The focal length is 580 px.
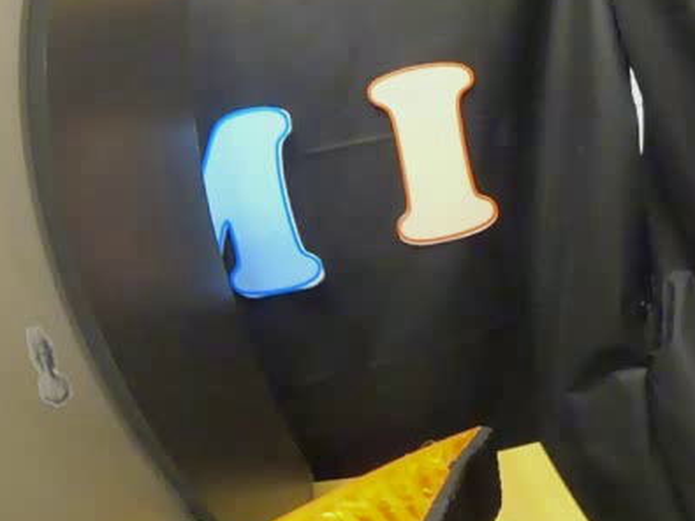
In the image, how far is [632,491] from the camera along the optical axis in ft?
2.928

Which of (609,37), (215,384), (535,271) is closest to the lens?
(215,384)

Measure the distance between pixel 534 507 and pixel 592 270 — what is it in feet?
1.510

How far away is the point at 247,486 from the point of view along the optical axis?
0.509 m

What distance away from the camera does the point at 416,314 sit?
0.950 meters

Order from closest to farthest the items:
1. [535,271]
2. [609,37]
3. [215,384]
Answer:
[215,384]
[609,37]
[535,271]

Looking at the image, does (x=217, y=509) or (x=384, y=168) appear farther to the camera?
(x=384, y=168)

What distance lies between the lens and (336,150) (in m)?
0.888

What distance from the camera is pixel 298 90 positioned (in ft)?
2.832

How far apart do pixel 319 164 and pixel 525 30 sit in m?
0.429

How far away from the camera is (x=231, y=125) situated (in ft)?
2.758

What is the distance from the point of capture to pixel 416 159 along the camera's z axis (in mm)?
897

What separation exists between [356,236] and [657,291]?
517mm

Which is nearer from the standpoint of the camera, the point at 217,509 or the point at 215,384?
the point at 217,509

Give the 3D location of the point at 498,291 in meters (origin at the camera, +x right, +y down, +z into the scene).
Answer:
(0.261, 0.061, 0.952)

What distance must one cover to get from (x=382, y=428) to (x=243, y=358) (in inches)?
17.44

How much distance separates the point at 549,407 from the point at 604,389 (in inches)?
4.73

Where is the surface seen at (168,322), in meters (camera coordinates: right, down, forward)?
(-0.160, 0.060, 0.466)

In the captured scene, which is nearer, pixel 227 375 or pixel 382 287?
pixel 227 375

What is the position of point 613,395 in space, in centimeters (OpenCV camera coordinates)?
(45.4, 28.8, 90.7)

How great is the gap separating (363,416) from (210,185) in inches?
19.65

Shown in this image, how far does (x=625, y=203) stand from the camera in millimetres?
828

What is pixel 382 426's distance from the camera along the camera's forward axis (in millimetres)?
989
